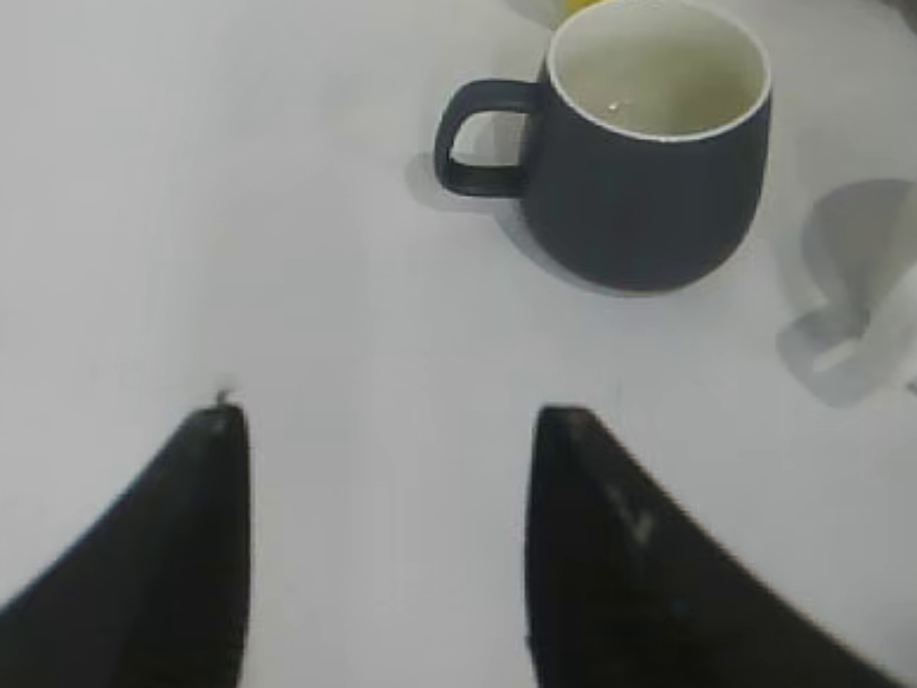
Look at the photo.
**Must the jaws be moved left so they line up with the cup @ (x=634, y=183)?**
no

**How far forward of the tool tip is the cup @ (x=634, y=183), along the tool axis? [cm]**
That'd be 27.0 cm.

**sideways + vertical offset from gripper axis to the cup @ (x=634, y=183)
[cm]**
It's 8.9 cm right and 6.7 cm down.

